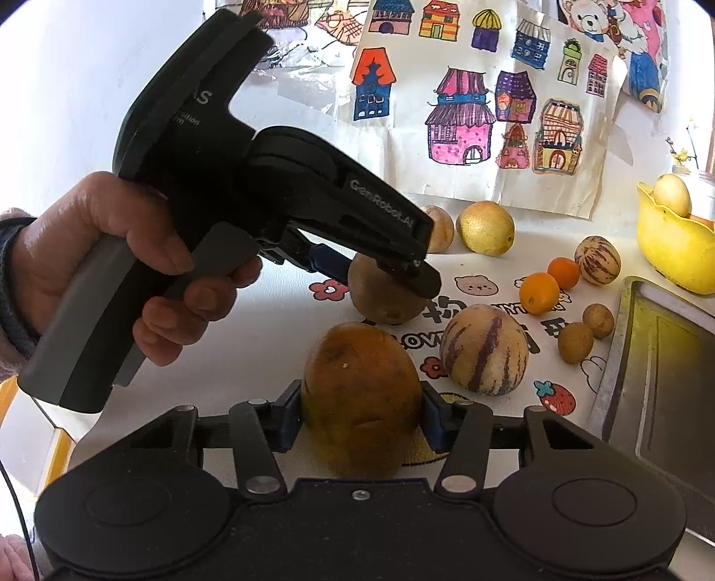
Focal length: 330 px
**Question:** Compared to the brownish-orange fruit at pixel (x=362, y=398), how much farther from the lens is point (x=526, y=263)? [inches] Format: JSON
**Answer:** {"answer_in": 8.2}

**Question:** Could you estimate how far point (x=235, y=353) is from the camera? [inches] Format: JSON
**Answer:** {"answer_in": 7.8}

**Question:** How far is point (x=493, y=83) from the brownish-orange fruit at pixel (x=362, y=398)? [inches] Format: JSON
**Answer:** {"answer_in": 13.9}

